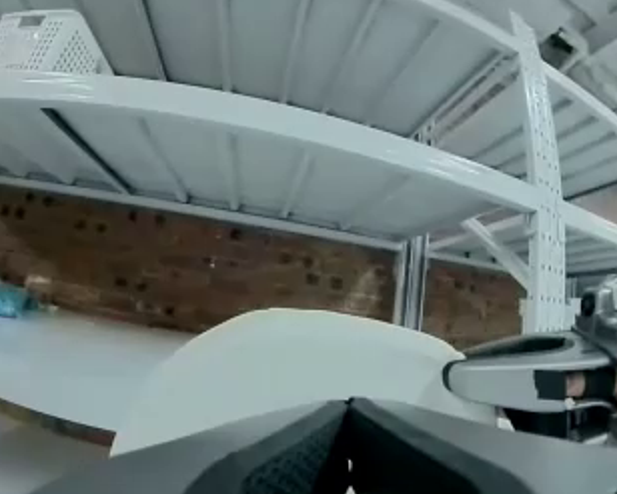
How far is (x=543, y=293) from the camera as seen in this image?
0.469 metres

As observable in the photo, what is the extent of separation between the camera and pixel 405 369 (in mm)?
179

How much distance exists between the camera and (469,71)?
28.77 inches

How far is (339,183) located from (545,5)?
1405 mm

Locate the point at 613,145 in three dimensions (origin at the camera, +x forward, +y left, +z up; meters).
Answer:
(0.781, -1.128, 0.405)

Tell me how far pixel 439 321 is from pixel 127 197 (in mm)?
1241

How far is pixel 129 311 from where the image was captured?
0.941 meters

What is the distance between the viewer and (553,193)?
1.703ft

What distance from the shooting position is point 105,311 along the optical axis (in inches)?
36.42

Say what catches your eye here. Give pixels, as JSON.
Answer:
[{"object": "cushion", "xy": [291, 367]}]

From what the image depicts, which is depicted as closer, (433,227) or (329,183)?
(329,183)

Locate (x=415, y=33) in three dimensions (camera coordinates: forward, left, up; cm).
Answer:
(65.7, -26.0, 55.5)

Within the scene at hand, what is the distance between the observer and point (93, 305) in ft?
3.020

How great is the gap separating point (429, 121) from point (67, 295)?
1.418m

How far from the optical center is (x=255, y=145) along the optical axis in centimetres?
55.5

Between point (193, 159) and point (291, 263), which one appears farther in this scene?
point (291, 263)

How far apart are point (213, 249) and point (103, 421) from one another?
2.438ft

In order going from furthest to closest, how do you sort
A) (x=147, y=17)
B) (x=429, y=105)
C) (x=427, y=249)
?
(x=427, y=249)
(x=429, y=105)
(x=147, y=17)
